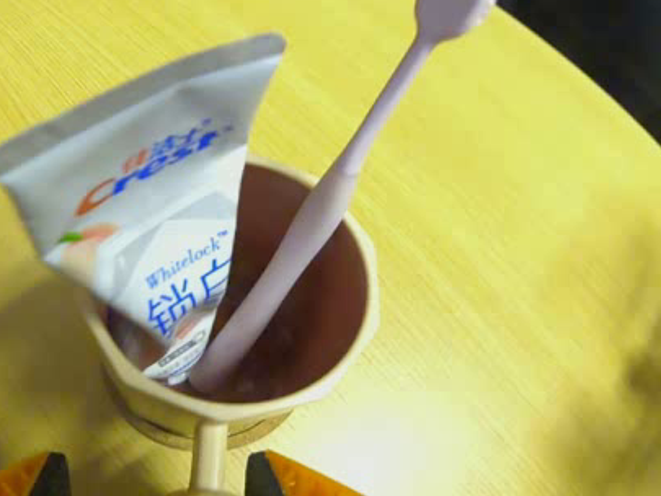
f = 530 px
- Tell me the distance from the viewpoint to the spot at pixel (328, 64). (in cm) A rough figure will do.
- 34 cm, roughly.
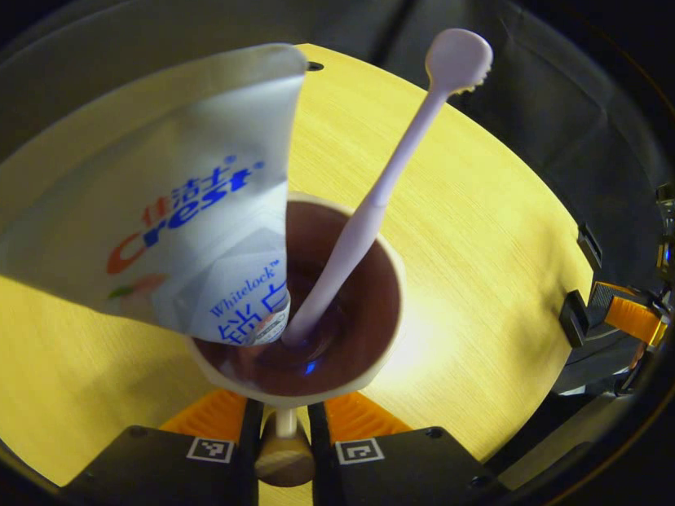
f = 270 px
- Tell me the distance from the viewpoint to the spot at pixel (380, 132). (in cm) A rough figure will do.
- 29 cm, roughly.
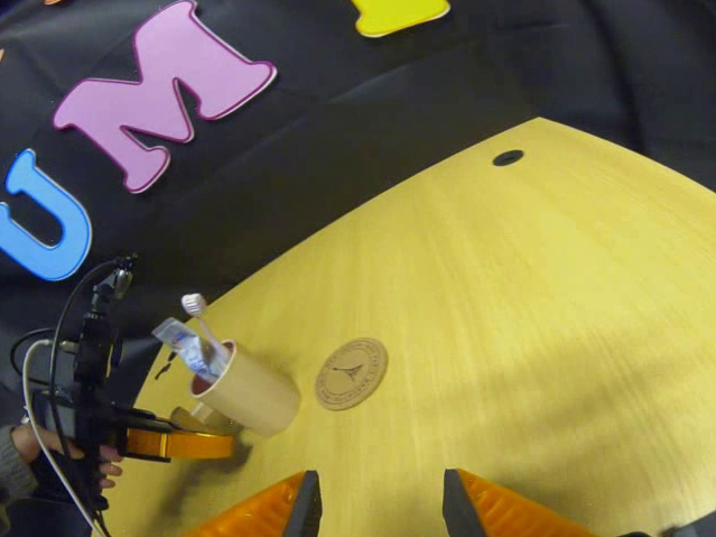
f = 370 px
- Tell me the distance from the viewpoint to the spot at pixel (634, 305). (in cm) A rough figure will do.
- 20 cm, roughly.
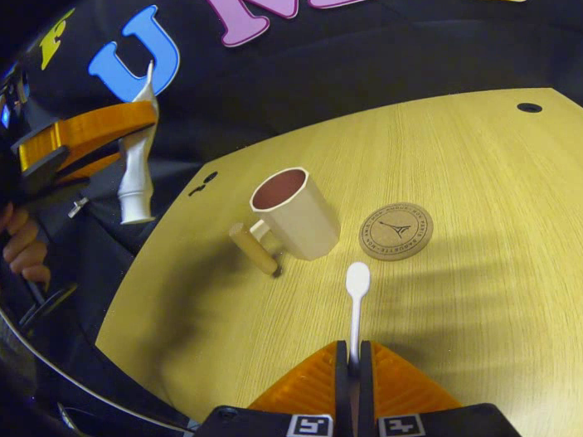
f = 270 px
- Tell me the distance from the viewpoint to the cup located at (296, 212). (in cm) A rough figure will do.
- 29 cm, roughly.
